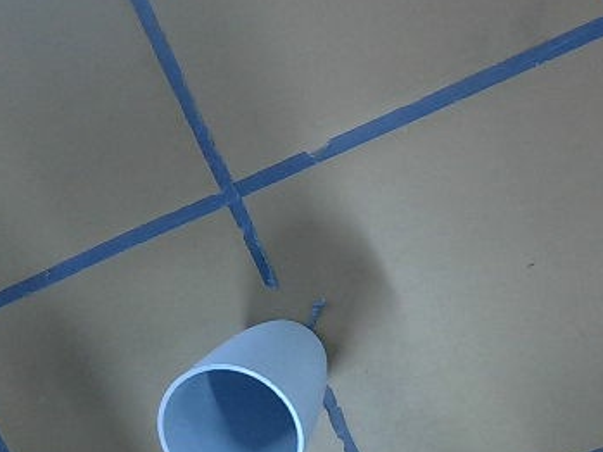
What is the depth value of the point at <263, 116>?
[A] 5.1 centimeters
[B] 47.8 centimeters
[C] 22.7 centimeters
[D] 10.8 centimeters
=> B
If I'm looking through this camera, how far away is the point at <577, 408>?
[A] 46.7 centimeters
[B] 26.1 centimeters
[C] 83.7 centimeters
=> A
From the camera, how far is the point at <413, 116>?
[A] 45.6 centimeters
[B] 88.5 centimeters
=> A
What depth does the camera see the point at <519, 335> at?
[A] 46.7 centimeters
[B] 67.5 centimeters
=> A
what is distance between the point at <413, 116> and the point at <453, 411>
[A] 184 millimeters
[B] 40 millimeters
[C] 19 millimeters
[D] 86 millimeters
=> A
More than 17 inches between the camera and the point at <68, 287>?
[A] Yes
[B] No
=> A
